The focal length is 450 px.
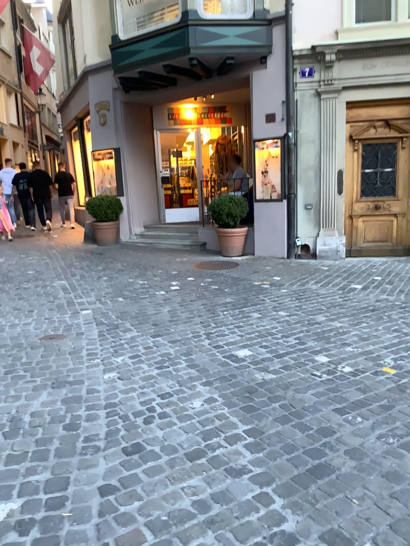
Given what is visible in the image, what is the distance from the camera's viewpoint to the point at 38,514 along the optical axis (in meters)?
1.74

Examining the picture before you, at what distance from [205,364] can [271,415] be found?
843mm

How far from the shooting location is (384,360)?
3141mm

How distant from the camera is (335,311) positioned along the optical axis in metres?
4.48

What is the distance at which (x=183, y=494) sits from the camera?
1.80m

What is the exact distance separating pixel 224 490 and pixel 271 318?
2567mm

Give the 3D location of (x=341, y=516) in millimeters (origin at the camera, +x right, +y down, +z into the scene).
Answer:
(502, 910, 1657)

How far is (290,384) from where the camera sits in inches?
110

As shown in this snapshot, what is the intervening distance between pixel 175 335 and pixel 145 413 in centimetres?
138

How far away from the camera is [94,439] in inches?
87.8

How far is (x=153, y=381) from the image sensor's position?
2.89m

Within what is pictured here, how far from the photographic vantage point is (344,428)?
7.37ft

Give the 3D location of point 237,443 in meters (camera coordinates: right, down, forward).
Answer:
(0.16, 0.83, 2.14)

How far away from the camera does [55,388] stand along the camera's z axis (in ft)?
9.30

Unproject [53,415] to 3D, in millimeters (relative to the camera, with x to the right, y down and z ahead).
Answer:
(-822, 814, 2480)

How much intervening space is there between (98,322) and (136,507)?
2595 millimetres

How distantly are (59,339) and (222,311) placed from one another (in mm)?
1576

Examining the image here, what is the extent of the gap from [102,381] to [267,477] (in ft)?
4.51
